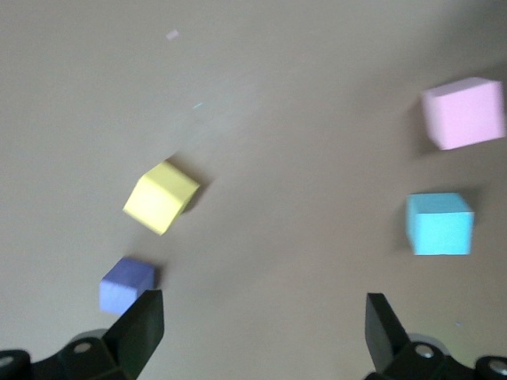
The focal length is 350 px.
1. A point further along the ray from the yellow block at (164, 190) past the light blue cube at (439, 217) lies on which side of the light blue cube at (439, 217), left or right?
right
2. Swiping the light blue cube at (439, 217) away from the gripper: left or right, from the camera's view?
right
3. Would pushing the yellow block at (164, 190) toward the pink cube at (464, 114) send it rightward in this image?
yes
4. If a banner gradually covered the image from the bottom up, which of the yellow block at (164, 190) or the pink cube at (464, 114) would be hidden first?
the yellow block
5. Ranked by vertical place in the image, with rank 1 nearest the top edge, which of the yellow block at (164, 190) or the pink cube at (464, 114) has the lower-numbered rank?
the pink cube
